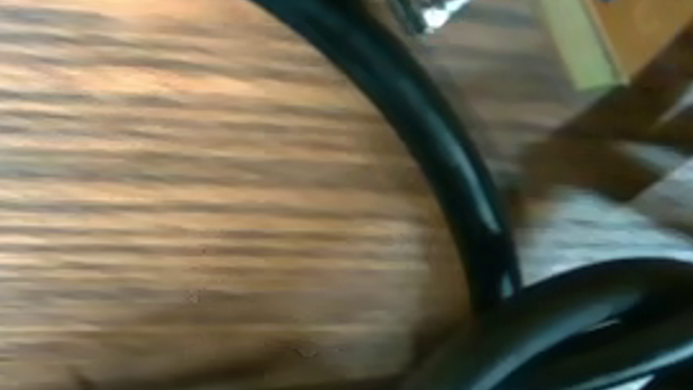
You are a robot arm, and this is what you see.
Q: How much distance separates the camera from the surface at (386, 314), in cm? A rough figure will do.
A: 9
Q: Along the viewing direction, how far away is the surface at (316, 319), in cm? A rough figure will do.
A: 9
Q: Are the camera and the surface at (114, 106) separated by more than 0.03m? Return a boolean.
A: true
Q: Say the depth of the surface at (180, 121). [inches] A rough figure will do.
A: 3
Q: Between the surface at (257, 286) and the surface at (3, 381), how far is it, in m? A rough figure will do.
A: 0.03
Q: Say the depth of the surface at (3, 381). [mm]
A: 86
